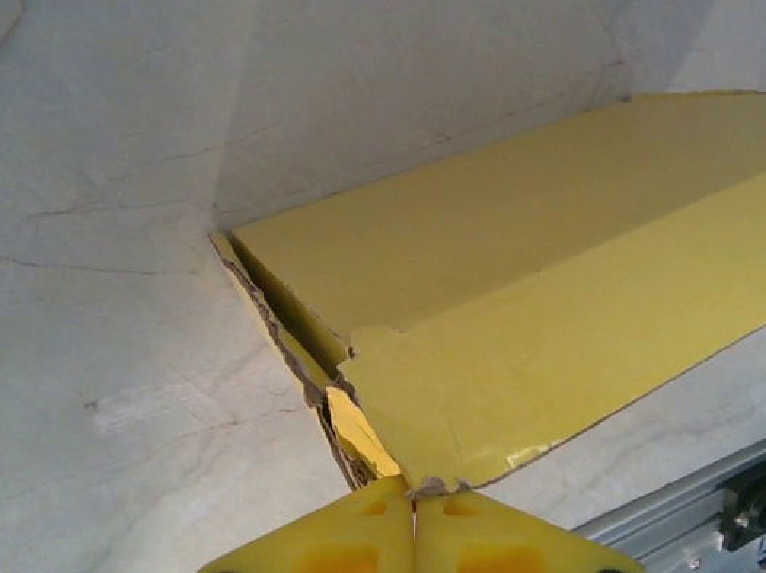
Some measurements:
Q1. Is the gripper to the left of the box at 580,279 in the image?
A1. Yep

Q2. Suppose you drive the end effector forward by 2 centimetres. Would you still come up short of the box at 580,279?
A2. Yep

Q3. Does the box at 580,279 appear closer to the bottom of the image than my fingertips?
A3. Nope

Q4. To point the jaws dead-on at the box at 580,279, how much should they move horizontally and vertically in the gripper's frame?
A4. Right 3.6 centimetres; up 2.0 centimetres

